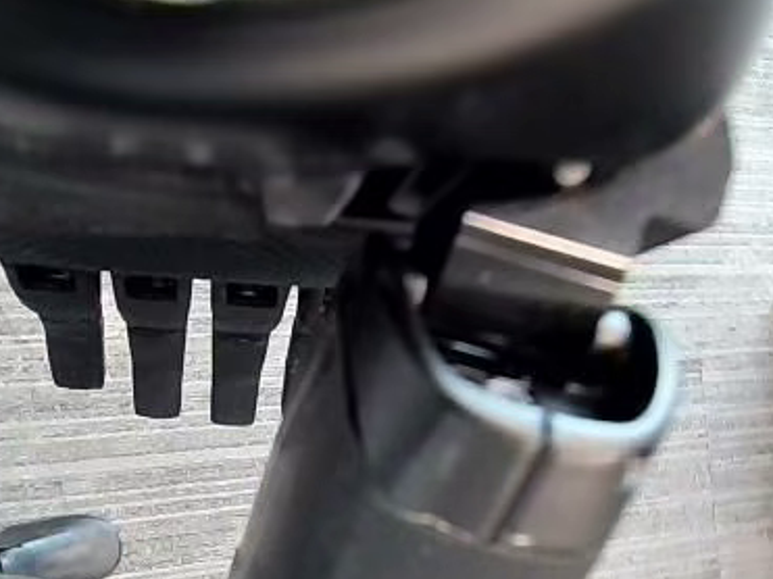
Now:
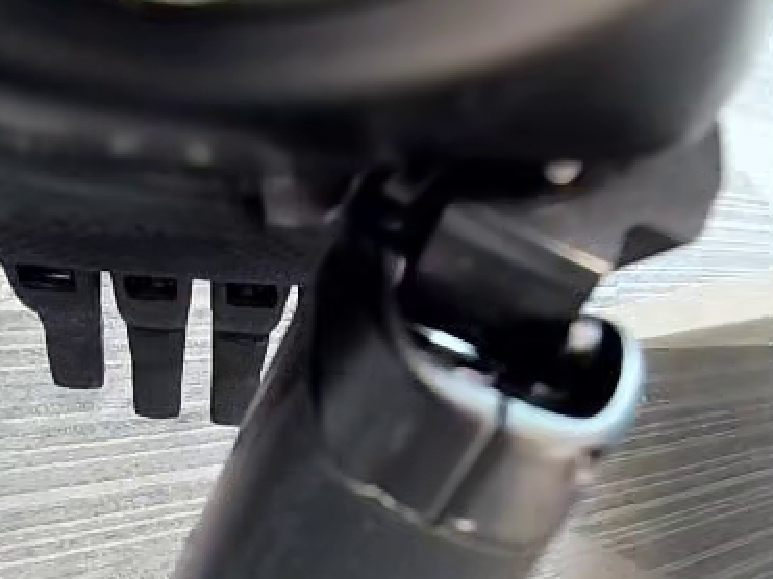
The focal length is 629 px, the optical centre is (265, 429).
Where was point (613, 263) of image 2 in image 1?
on the gripper
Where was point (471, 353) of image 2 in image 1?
on the gripper
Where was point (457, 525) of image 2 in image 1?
on the gripper
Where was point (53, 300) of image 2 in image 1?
on the gripper
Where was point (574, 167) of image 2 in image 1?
on the gripper
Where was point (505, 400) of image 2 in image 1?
on the gripper
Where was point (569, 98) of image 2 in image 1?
on the gripper
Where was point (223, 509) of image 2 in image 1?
on the gripper
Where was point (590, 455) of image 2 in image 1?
on the gripper
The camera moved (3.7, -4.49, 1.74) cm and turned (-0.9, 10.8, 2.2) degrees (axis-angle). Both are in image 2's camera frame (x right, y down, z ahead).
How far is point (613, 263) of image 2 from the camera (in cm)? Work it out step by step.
In image 1: it moves with the camera, so can't triangulate
Depth by eye ≈ 5.2 cm
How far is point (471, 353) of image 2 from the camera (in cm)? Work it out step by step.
In image 1: it moves with the camera, so can't triangulate
Depth by eye ≈ 5.8 cm
